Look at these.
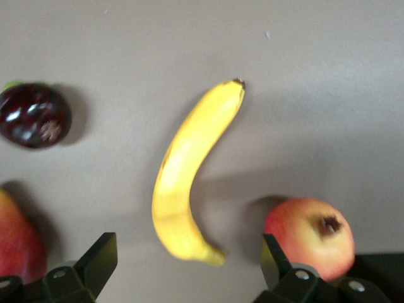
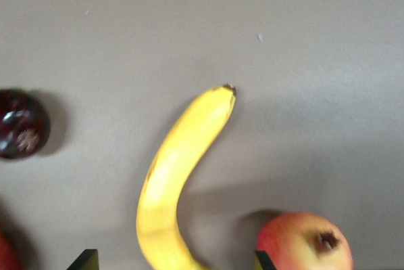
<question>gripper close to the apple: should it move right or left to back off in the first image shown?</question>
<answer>Left.</answer>
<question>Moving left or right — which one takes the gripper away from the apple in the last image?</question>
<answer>Left.</answer>
